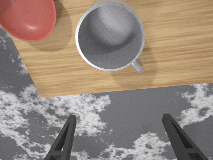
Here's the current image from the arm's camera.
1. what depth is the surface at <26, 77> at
approximately 31.0 cm
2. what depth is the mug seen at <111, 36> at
approximately 25.2 cm
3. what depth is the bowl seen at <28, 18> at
approximately 24.1 cm
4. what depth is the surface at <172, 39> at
approximately 25.5 cm
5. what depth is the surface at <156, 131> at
approximately 39.0 cm
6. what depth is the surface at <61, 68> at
approximately 29.5 cm
